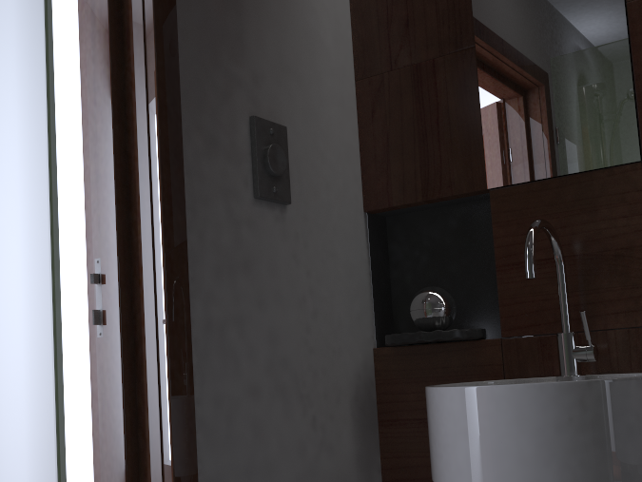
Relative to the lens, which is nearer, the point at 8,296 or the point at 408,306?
the point at 8,296

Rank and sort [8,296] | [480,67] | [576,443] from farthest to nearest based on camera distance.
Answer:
[480,67] → [576,443] → [8,296]

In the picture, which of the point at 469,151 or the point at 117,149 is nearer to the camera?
the point at 117,149

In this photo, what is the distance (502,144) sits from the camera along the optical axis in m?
1.80

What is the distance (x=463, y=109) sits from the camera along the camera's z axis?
1.86m

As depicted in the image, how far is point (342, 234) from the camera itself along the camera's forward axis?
1894 millimetres

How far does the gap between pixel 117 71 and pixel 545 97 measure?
0.86 m

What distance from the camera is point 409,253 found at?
2.04m

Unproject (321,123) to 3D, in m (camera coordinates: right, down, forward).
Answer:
(0.00, -0.26, 1.89)

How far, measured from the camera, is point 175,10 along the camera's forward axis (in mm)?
1527

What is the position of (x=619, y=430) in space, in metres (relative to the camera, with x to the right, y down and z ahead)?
(0.46, 0.29, 1.29)

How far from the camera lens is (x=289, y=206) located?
1.74 meters

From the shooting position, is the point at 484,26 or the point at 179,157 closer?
the point at 179,157

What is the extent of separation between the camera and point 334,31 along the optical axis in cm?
198

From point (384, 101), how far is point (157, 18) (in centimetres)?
66

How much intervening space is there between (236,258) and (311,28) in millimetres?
617

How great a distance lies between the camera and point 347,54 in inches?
79.6

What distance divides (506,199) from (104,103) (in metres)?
0.84

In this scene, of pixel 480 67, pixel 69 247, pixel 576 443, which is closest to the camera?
pixel 576 443

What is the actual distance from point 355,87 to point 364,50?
9cm

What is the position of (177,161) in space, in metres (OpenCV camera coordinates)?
(-0.25, -0.14, 1.47)

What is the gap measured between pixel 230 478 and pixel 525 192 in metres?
0.84

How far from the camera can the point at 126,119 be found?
1.49 meters
